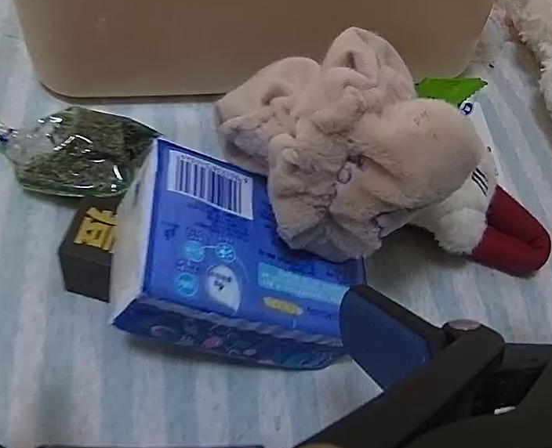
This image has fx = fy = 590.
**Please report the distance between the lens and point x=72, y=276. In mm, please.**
234 mm or so.

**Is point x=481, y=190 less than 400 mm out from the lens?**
Yes

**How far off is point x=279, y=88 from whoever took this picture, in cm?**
I'd say 20.7 cm.

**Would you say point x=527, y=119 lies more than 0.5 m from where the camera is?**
No

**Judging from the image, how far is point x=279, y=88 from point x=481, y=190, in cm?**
Approximately 11.2 cm.

